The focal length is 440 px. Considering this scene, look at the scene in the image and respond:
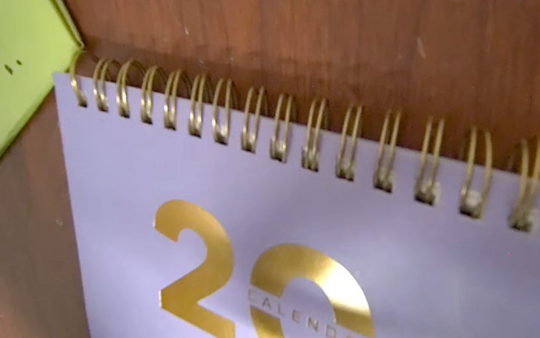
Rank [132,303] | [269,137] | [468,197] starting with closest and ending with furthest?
1. [468,197]
2. [269,137]
3. [132,303]

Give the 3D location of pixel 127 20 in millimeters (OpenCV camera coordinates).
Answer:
(-38, -38, 134)

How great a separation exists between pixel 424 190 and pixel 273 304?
5.1 cm

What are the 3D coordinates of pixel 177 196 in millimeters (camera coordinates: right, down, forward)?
(-24, 7, 124)

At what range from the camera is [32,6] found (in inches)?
6.02

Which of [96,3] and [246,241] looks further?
[96,3]

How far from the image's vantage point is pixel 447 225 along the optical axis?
0.080 metres

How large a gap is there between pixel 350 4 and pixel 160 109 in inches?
2.17

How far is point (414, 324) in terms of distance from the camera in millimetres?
89

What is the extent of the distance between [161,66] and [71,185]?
51mm

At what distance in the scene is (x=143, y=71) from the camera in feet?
0.437

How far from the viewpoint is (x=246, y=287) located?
117mm

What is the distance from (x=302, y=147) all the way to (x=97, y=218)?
3.24 inches

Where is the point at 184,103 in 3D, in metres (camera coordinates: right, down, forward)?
(-0.020, -0.015, 0.115)

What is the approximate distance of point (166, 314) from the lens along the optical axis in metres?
0.141

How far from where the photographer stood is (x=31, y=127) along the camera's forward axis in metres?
0.180

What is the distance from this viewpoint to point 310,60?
10.0 cm

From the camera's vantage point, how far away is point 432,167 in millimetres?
79

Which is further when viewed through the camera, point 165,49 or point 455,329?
point 165,49

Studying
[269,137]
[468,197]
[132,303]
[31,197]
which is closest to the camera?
[468,197]

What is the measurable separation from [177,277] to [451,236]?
0.083 m

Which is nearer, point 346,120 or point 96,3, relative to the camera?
point 346,120

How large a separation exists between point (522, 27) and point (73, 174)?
133 mm
